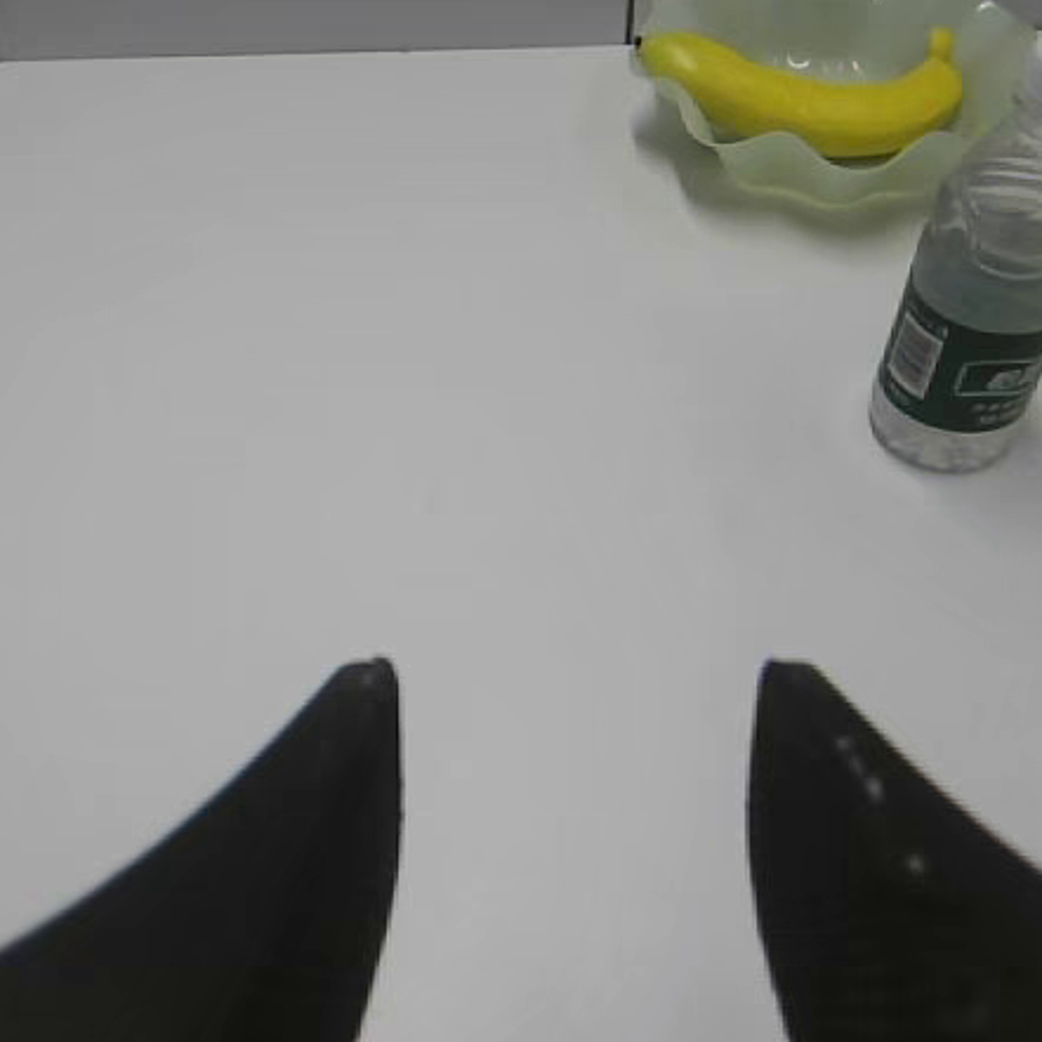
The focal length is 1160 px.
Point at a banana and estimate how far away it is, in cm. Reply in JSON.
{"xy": [805, 90], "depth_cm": 59.6}
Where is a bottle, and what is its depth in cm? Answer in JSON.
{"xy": [991, 262], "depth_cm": 39.9}
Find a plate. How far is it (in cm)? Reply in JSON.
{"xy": [996, 27], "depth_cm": 63.2}
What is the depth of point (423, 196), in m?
0.60
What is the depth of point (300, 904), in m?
0.08
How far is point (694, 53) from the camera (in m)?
0.59
